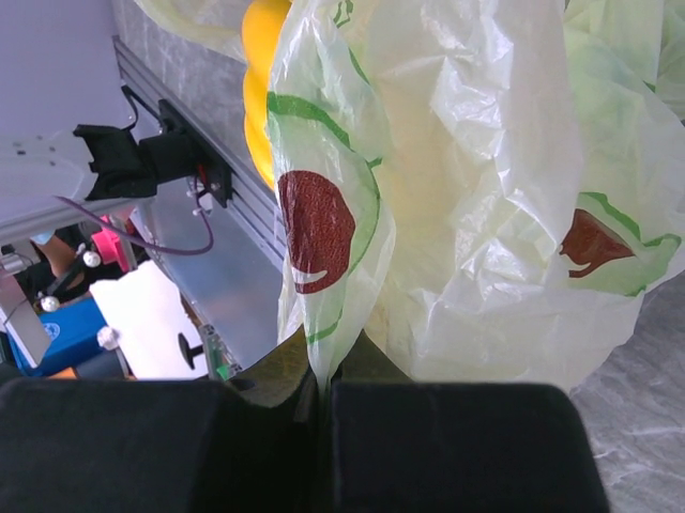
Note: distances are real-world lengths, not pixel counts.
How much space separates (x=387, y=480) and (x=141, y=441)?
0.060 feet

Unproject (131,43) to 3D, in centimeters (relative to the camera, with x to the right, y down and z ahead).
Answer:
(-34.1, -32.9, 64.6)

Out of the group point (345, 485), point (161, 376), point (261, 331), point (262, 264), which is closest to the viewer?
point (345, 485)

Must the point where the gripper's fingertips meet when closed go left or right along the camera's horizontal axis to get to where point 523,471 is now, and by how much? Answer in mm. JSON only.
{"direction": "right", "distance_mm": 18}

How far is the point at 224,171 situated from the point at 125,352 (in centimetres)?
241.9

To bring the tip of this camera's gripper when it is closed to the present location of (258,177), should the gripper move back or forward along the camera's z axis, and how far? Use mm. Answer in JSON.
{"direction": "forward", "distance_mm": 325}

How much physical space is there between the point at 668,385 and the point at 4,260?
1149 millimetres

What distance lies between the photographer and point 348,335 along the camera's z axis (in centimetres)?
9.2

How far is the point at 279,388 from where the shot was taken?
7.2cm

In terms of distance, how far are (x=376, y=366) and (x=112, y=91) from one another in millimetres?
854

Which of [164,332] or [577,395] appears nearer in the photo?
[577,395]

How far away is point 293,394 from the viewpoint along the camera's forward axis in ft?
0.225

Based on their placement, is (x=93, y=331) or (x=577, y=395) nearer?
(x=577, y=395)

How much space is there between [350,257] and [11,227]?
3.033ft

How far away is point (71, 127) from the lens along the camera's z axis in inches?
29.22

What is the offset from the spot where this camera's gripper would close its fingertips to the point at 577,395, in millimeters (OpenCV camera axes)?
(143, 67, 103)

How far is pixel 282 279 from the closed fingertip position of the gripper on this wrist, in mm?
387

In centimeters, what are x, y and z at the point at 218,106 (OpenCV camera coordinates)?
(-15.3, -17.2, 48.6)

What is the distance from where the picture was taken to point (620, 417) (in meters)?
0.235

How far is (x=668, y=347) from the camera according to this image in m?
0.201

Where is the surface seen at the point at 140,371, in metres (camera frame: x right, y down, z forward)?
(-1.239, 0.692, 2.463)

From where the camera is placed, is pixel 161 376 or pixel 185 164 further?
pixel 161 376

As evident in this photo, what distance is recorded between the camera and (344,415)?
3.2 cm

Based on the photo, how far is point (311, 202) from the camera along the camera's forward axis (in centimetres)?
8.4

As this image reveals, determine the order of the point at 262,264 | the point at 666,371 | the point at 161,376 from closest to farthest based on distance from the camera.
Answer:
the point at 666,371 < the point at 262,264 < the point at 161,376

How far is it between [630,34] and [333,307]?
0.474 feet

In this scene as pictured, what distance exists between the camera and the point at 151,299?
82.76 inches
